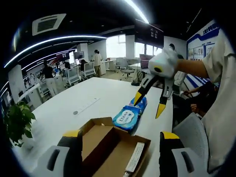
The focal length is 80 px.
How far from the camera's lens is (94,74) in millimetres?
2985

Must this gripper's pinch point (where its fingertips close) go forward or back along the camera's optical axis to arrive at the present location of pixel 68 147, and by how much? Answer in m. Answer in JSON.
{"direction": "back", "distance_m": 0.069}

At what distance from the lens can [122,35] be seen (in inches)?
147.86

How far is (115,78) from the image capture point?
346.0cm

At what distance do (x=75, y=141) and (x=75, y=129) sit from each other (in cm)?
37.7

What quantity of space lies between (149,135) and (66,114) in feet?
1.82

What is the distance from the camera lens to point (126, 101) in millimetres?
587

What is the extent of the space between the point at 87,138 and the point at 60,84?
289.8cm

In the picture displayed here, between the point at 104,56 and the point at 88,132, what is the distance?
17.730ft

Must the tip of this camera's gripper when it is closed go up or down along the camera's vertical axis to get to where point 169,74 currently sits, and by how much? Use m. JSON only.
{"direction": "up", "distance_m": 0.109}

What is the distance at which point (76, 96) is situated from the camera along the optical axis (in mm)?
688

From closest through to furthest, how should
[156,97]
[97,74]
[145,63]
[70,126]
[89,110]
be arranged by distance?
[70,126]
[89,110]
[156,97]
[145,63]
[97,74]

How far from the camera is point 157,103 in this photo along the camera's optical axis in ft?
1.79

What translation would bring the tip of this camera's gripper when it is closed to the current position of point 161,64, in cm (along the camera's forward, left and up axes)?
(4.0, -10.1, 12.9)

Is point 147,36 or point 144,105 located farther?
point 147,36

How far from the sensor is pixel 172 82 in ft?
0.64

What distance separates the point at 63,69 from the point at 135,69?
8.628 ft

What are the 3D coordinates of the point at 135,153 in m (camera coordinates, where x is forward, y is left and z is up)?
(0.207, -0.045, -0.192)

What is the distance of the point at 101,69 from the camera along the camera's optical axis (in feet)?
12.27

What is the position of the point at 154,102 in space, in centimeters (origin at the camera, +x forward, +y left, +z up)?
(56.8, -25.7, -4.4)

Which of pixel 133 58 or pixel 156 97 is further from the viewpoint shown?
pixel 133 58

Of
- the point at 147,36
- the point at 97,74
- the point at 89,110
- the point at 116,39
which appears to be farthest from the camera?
the point at 116,39

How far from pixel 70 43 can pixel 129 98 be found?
5.85m

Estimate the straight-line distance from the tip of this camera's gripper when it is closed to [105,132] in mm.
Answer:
175

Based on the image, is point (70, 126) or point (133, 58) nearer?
point (70, 126)

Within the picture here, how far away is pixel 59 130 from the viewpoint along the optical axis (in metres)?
0.33

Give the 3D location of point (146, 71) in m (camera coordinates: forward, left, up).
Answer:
(1.012, -0.348, 0.349)
